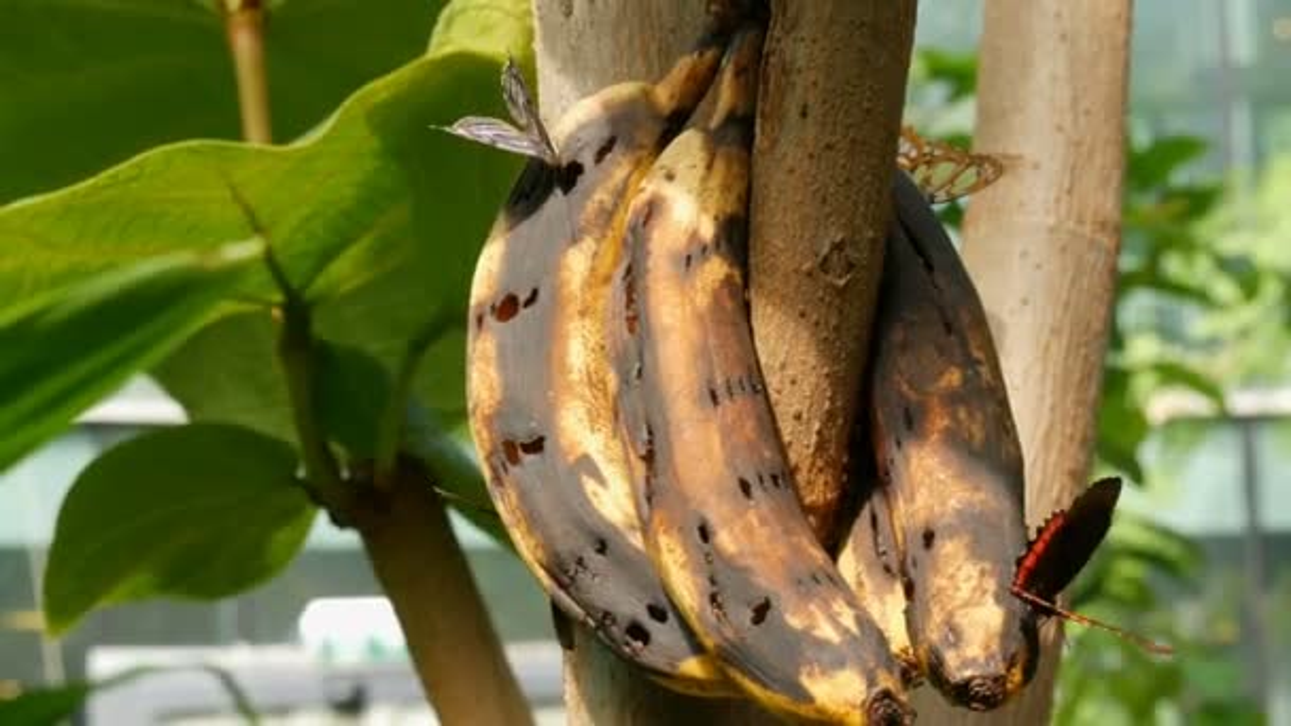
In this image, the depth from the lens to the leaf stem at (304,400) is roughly 3.9 ft.
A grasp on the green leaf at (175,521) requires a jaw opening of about 0.2 ft.
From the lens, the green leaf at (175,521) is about 4.2 ft away.
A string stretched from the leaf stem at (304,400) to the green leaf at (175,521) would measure 0.3 ft.
